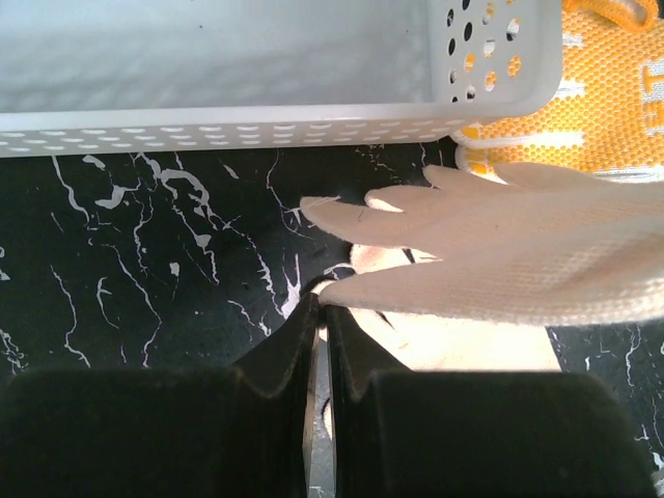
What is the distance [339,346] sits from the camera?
95mm

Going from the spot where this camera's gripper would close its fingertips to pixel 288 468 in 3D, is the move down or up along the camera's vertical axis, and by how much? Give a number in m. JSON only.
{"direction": "down", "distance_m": 0.016}

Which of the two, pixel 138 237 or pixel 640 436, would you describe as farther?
pixel 640 436

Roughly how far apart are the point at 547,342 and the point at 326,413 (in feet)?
0.448

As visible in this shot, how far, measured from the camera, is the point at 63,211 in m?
0.207

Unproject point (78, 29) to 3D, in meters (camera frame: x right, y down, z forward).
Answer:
(-0.123, -0.112, 0.201)

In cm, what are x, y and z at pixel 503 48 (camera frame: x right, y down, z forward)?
(7.5, -8.6, 16.8)

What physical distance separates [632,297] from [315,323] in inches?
3.03

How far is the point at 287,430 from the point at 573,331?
0.256 m

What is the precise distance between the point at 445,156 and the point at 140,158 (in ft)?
0.549

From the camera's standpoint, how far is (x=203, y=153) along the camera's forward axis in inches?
8.48

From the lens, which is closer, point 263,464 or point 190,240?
point 263,464

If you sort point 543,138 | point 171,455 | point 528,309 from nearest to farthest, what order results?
point 171,455 < point 528,309 < point 543,138

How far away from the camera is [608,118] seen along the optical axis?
9.32 inches

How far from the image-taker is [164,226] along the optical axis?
0.214 metres

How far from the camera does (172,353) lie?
21.7cm

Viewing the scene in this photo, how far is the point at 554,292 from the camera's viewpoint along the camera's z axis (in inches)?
3.78

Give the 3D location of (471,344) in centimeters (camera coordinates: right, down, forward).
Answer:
(8.5, 5.3, 23.3)

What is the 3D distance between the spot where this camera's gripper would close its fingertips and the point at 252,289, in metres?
0.082

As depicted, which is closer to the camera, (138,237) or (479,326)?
(138,237)

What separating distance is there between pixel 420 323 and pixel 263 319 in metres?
0.087

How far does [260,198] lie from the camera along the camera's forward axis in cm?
22.0

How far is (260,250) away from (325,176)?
2.11 inches

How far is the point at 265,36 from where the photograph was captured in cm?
21.4

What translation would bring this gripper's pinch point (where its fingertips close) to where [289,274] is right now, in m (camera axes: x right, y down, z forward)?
(-0.018, -0.007, 0.075)

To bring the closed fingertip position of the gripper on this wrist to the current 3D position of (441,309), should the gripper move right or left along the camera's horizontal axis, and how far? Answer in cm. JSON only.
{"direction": "right", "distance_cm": 3.2}

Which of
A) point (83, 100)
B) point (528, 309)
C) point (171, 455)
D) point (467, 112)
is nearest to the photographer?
point (171, 455)
